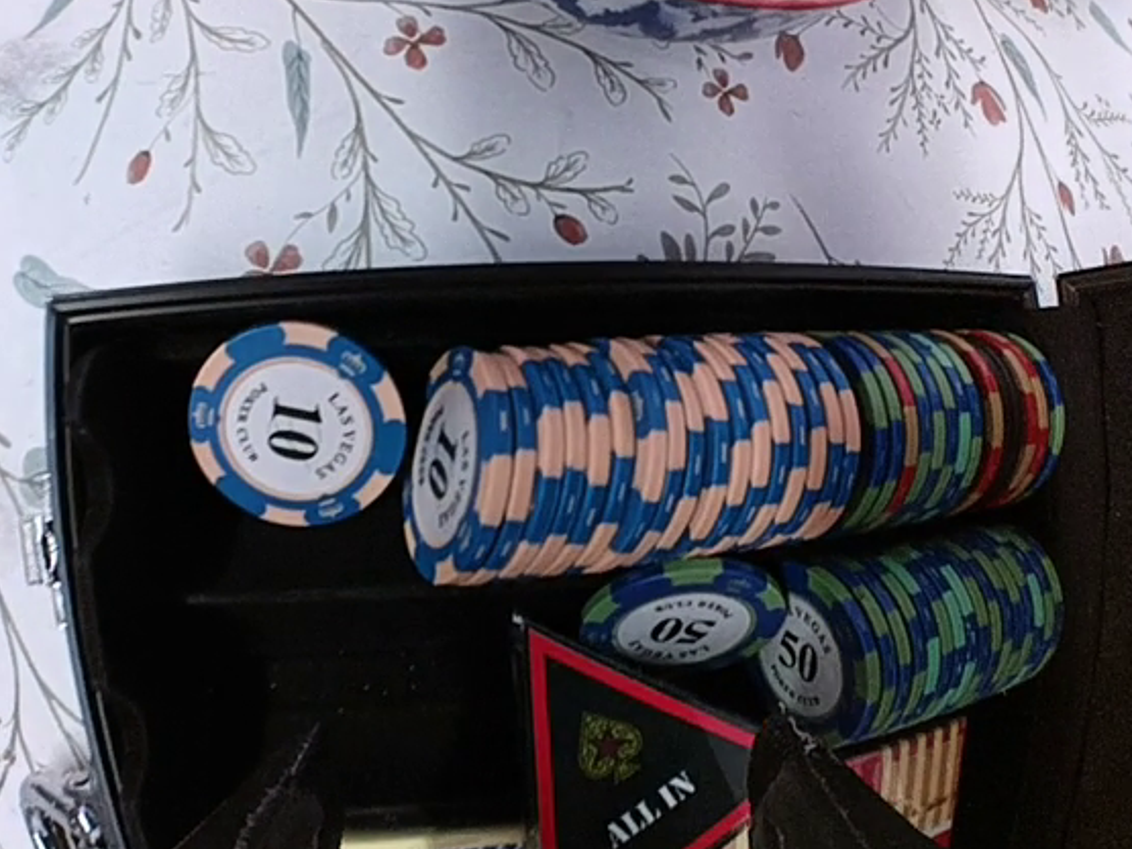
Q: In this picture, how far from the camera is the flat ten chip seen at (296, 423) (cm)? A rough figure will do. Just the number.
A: 12
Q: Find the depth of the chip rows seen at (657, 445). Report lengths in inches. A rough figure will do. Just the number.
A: 4
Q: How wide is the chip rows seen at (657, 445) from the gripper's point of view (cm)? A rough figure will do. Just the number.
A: 4
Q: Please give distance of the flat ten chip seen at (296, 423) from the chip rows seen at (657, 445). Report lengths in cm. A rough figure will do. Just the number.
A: 6
